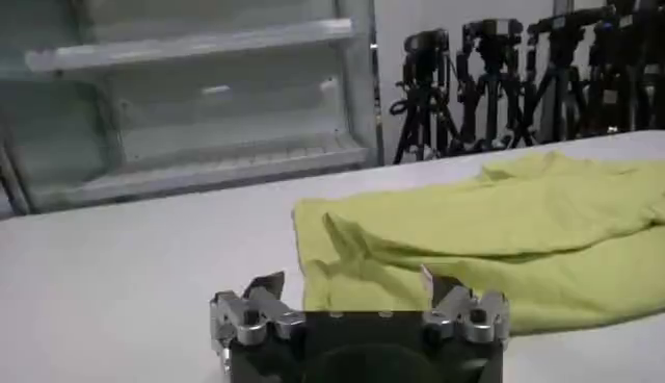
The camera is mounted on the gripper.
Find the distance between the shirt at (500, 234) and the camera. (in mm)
330
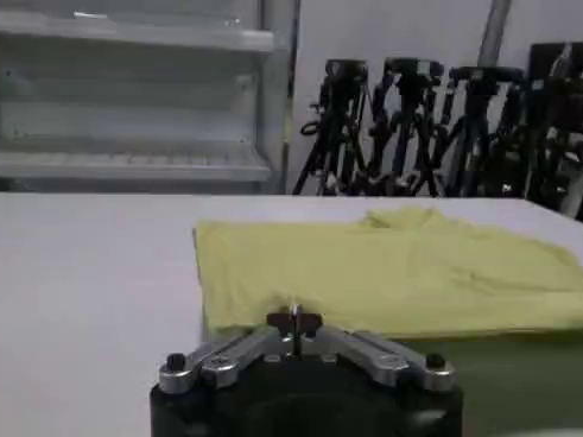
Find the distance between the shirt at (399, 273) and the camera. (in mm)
479
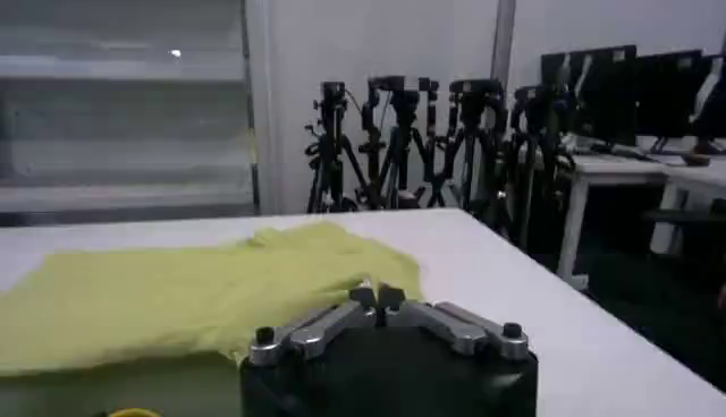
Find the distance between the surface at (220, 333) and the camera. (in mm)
378
